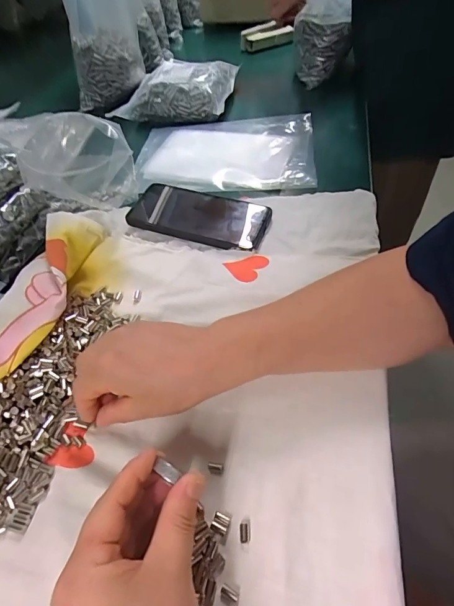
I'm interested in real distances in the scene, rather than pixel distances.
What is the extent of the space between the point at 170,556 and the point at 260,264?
276 millimetres

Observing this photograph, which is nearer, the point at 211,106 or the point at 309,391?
the point at 309,391

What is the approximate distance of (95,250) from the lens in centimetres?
42.7

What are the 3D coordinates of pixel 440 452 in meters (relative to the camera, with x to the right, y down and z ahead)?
(0.226, 0.158, 0.401)

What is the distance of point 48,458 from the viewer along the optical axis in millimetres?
282

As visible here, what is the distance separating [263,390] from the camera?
0.30 metres

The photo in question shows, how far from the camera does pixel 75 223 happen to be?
41.1 cm

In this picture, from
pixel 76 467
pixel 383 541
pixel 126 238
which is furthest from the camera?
pixel 126 238

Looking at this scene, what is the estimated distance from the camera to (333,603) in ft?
0.71

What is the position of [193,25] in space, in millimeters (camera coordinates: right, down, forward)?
(-90, -739, 1006)

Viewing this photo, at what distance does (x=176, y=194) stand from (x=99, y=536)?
37.9cm

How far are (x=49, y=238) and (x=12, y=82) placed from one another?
1035 mm

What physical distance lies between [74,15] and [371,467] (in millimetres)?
816

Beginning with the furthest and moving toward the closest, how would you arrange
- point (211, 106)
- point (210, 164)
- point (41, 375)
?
point (211, 106) > point (210, 164) > point (41, 375)

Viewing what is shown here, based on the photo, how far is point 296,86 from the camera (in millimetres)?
692

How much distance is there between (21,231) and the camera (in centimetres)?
42.8

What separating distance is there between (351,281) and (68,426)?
0.822 feet

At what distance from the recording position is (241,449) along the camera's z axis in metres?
0.28

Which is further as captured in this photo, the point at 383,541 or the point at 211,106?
the point at 211,106

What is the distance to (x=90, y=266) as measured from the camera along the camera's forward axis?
0.41 m

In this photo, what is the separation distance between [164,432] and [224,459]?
51 mm

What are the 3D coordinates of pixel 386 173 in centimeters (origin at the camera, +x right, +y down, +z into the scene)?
(29.2, -23.7, 69.2)
